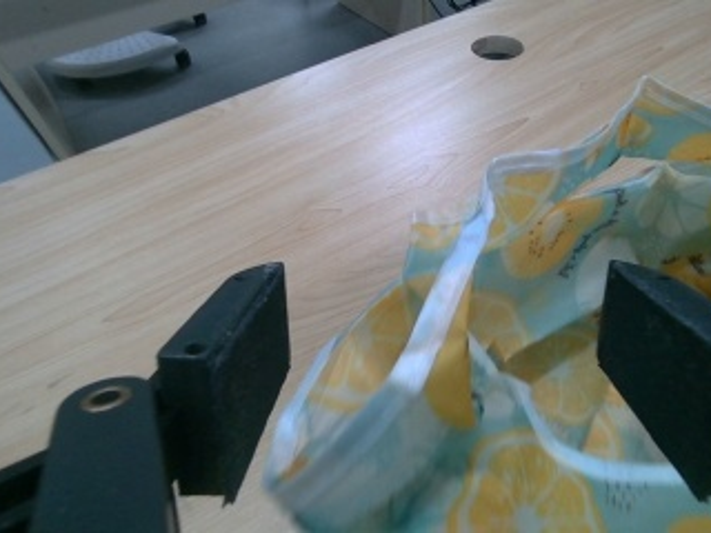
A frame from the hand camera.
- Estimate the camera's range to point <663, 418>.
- 7.6 centimeters
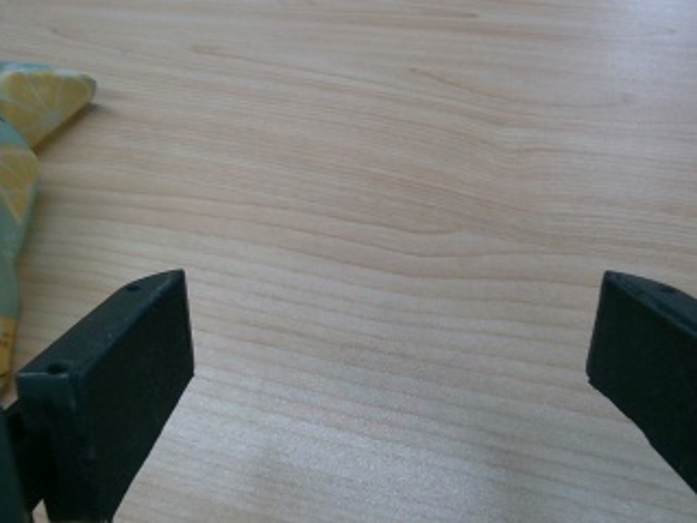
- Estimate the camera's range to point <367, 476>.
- 12.3 centimeters
